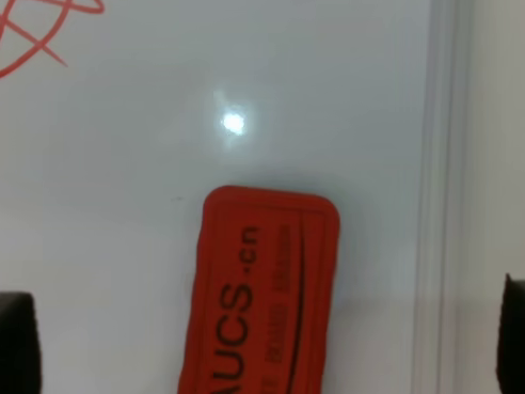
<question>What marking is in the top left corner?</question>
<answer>There are curved red lines that cross each other, like a marker scribble.</answer>
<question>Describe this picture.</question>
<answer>A red whiteboard eraser with dark lettering rests on a pale, shiny whiteboard with some red scribbles, and dark gripper tips show at the left and right edges.</answer>
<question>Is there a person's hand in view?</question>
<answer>No, there's no hand visible.</answer>
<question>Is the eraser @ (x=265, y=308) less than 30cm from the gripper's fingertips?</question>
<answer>Yep</answer>
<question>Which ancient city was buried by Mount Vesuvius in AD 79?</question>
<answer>Pompeii was buried when Mount Vesuvius erupted in AD 79.</answer>
